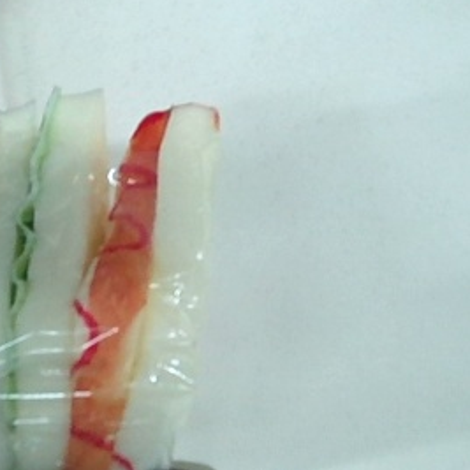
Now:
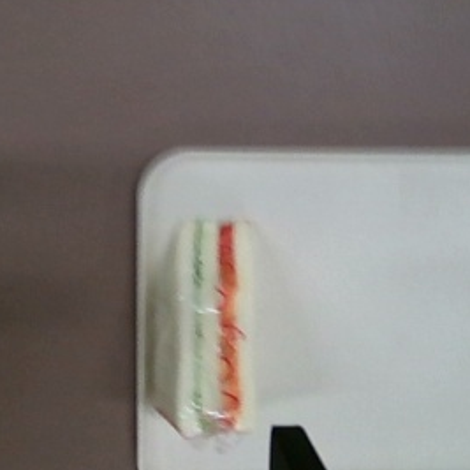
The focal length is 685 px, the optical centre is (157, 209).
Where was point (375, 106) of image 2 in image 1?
out of view
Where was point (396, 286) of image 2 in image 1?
out of view
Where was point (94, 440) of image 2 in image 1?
out of view
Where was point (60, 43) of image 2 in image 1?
out of view
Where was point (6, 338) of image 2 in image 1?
out of view
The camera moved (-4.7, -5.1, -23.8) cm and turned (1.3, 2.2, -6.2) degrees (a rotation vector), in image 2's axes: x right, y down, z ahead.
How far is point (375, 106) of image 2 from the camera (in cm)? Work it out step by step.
Match in image 1: out of view, so can't triangulate
Depth ≈ 46.4 cm
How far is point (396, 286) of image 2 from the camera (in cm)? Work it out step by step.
Match in image 1: out of view, so can't triangulate
Depth ≈ 48.9 cm
